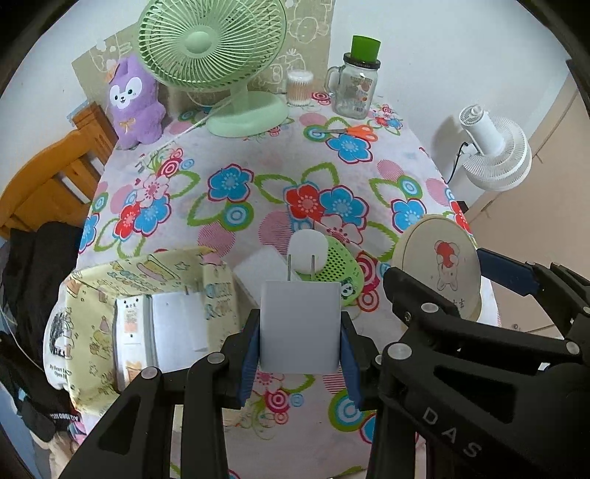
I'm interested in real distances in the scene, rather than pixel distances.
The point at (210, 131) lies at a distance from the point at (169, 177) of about 131 millimeters.
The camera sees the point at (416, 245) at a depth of 119 millimeters.
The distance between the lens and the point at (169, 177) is 338 millimeters.
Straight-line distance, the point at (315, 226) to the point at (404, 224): 137 millimeters.
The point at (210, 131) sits 383 millimeters from the camera.
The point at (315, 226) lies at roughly 302 millimeters from the camera.
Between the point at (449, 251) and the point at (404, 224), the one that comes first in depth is the point at (449, 251).
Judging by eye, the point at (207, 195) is 320 millimeters from the camera.
